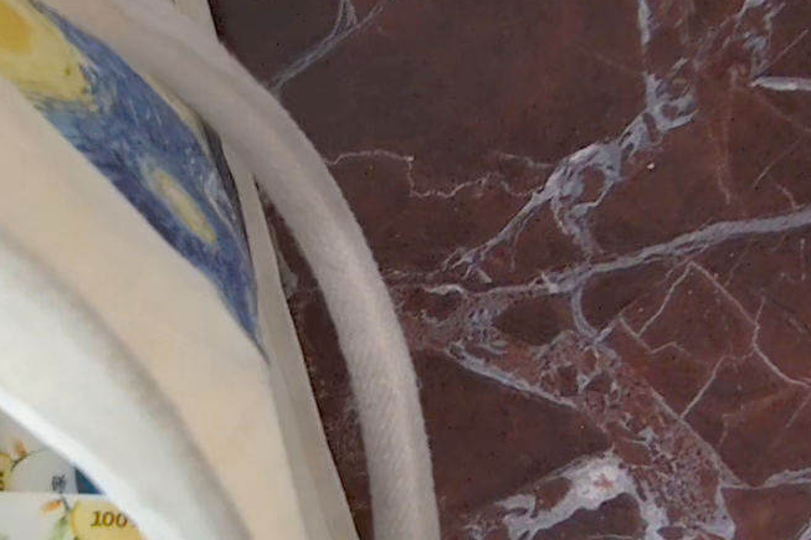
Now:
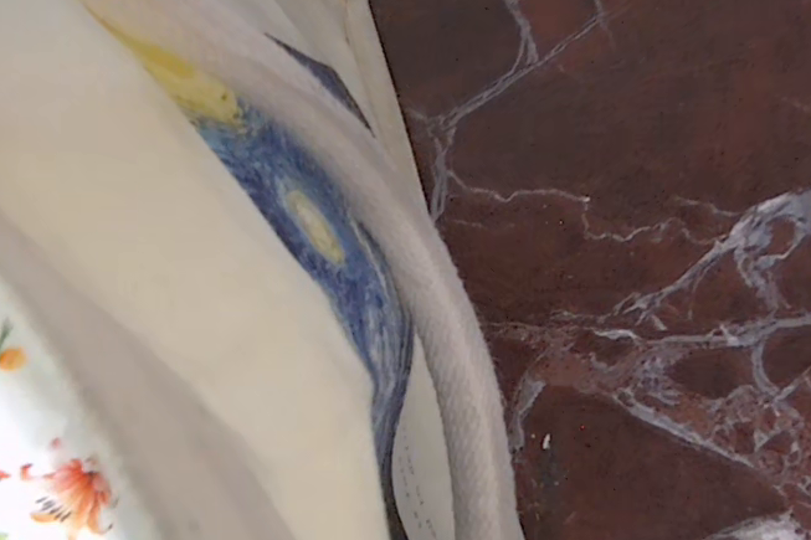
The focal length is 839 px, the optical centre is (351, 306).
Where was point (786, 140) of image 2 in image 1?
[592, 92]
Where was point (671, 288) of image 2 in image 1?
[494, 241]
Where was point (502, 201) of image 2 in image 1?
[328, 164]
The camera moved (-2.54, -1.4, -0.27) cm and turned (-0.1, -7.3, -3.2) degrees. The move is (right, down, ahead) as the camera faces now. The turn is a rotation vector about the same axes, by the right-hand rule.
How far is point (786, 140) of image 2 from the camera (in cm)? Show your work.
Same point in image 1: (592, 92)
Lens distortion: small, but non-square pixels can throw off triangulation
Estimated depth ≈ 32.2 cm
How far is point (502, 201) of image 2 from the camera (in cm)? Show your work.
Same point in image 1: (328, 164)
Lens distortion: small, but non-square pixels can throw off triangulation
Estimated depth ≈ 35.1 cm
